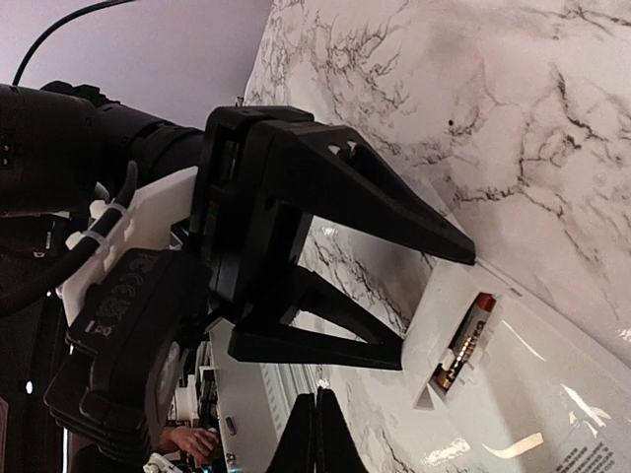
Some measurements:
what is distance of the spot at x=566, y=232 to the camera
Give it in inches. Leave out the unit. 3.5
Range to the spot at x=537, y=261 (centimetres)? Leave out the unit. 9.8
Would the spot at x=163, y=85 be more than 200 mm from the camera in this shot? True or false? true
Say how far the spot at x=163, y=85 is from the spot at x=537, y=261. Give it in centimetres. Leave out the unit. 67.3
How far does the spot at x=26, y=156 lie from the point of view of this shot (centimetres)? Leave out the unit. 9.2
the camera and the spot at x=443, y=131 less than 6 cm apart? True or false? false
